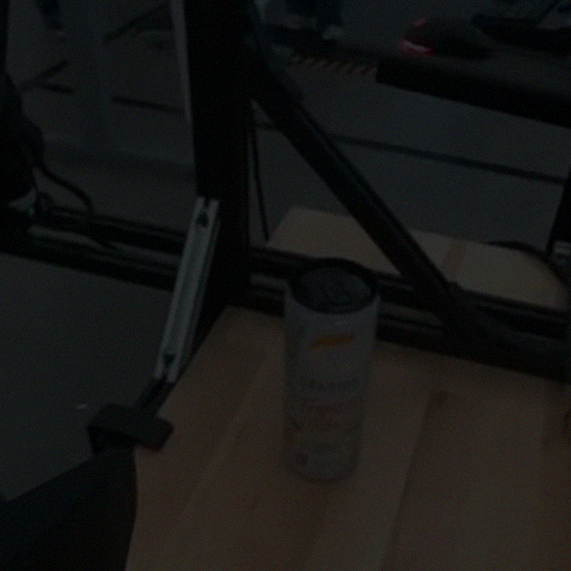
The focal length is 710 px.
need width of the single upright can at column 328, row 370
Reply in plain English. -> From the image, the width of the single upright can at column 328, row 370 is estimated at 5.2 cm.
